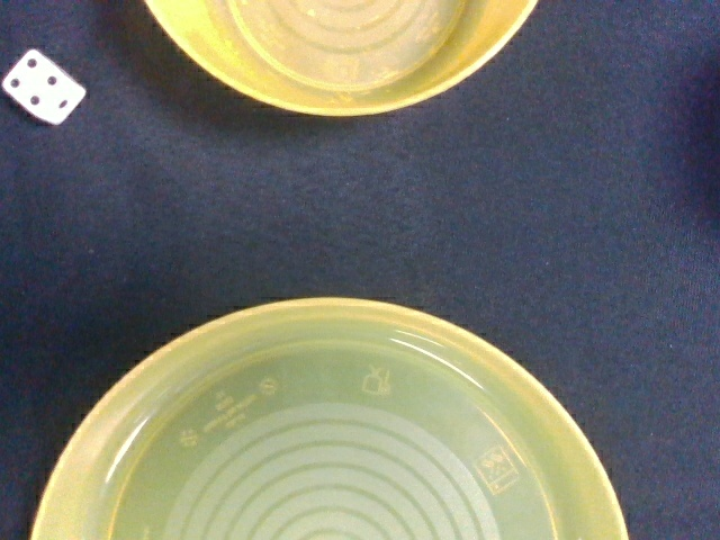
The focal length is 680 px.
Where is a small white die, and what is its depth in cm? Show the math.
Pixel: (44, 87)
Edge pixels: (25, 109), (60, 68)
Span in pixels = √((60 − 25)² + (109 − 68)²) = 54 px
Real span ≈ 1.8 cm
Depth = focal length × real span / span in pixels = 680 × 1.8 / 54 = 22.7 cm
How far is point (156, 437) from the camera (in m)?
0.228
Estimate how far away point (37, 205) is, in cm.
23.2
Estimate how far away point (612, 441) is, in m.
0.228
